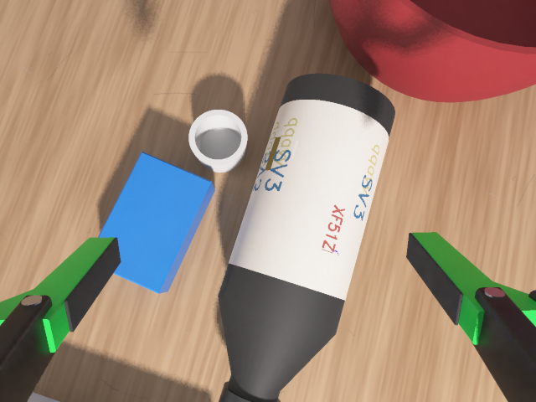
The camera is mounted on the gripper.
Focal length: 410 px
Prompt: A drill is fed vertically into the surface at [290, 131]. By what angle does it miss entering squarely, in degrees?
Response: 43

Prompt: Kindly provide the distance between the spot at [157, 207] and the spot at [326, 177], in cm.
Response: 9.5

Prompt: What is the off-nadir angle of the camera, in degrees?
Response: 10

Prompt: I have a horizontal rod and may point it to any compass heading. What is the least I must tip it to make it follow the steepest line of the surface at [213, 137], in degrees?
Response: 0

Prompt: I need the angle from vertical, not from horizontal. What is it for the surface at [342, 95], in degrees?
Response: 85

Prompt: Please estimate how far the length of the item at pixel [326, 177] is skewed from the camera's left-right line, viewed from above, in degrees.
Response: 73

